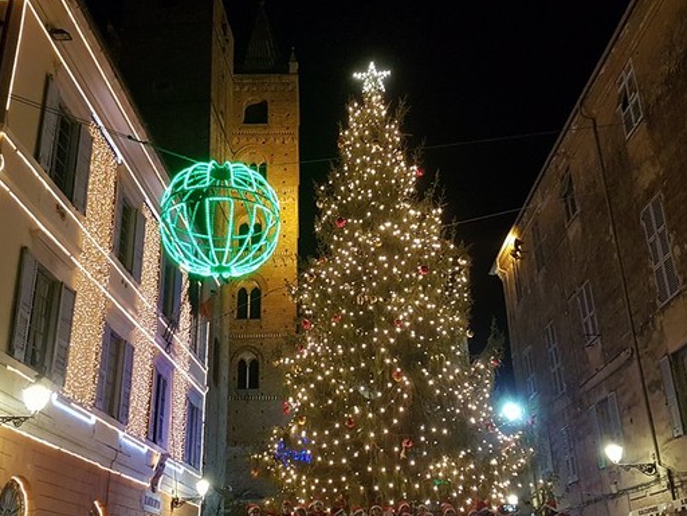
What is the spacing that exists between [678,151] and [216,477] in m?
25.3

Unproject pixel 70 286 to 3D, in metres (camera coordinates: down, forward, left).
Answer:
(0.63, 14.72, 5.94)

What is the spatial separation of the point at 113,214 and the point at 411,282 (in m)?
9.09

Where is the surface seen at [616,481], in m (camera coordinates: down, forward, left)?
(6.15, 18.79, -7.50)

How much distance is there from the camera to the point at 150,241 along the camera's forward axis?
20.6 metres

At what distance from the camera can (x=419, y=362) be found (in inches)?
808

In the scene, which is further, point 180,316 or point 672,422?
point 180,316

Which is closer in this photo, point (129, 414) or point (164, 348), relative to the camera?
point (129, 414)

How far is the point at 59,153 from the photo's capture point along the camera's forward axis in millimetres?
15092

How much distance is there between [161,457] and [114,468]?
360 cm

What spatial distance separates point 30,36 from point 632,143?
1421 cm

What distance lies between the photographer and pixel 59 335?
1392 centimetres

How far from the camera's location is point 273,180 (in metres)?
46.2

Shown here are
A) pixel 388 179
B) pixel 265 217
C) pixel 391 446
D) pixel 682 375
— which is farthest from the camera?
pixel 388 179

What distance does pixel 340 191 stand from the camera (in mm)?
23170

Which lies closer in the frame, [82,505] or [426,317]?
[82,505]

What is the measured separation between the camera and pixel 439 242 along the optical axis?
22310mm

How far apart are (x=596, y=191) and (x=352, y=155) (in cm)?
802

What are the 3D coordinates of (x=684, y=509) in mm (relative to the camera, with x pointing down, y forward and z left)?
(5445, 14792, -7381)

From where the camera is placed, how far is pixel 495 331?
2909 cm

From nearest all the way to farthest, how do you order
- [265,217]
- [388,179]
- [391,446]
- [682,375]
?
1. [265,217]
2. [682,375]
3. [391,446]
4. [388,179]

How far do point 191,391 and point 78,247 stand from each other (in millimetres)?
10360

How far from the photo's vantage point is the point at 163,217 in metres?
11.8
